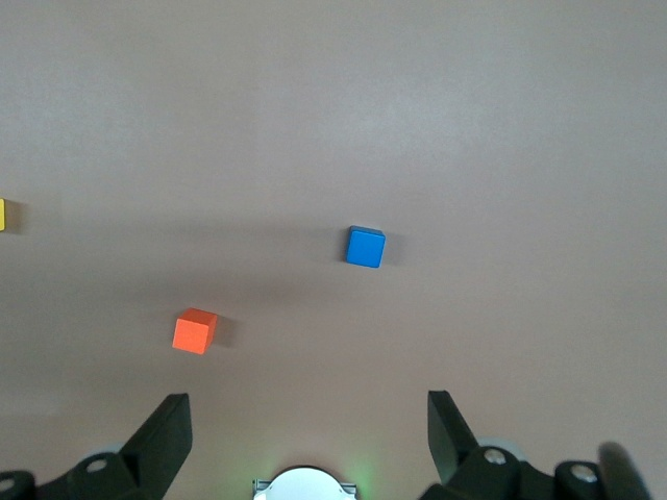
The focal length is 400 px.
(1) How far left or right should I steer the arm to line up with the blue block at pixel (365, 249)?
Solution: 5.7 centimeters to the right.
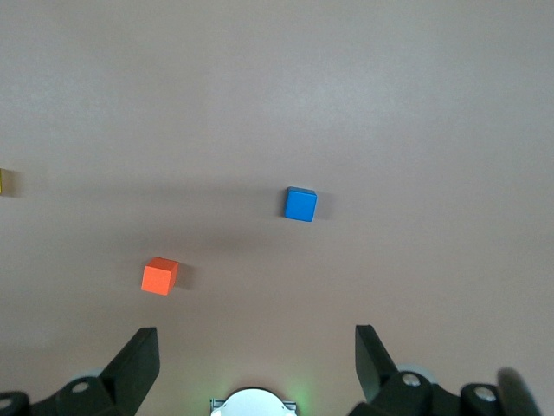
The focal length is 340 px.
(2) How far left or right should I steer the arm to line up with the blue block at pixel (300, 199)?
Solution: 5.2 centimeters to the right.
